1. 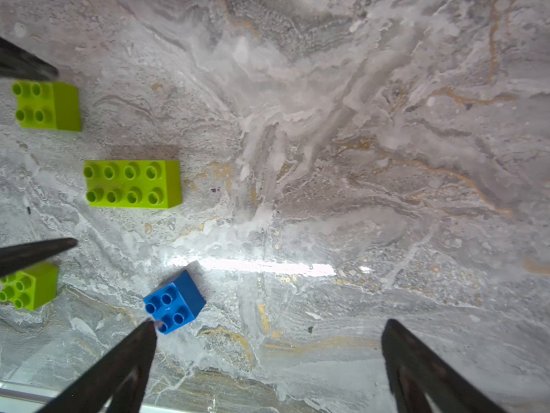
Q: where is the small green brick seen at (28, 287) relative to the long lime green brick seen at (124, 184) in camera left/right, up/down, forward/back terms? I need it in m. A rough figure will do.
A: 0.10 m to the left, 0.08 m down, 0.03 m forward.
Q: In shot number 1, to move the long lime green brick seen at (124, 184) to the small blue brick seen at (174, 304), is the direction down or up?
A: Down.
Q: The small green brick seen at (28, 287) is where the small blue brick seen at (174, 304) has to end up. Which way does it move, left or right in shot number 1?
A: Left.
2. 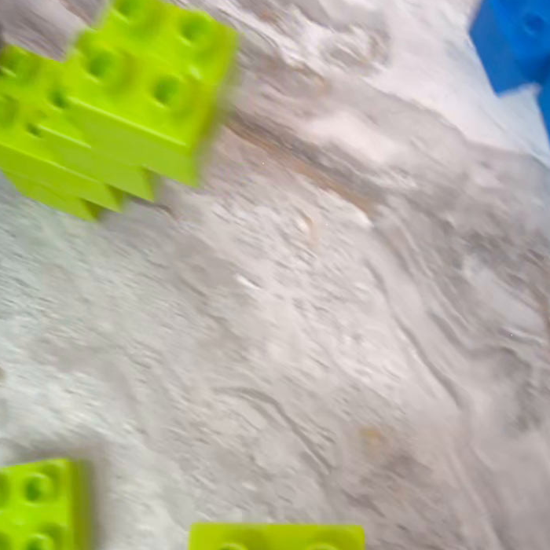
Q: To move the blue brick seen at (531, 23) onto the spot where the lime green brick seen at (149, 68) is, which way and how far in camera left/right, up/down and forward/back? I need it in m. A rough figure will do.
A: 0.12 m to the left, 0.05 m down, 0.06 m back.
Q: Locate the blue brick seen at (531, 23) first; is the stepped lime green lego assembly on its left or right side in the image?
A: Left.
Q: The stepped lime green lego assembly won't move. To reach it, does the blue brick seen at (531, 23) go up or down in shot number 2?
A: Down.
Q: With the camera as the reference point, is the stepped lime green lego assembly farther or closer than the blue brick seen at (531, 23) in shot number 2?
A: Closer.
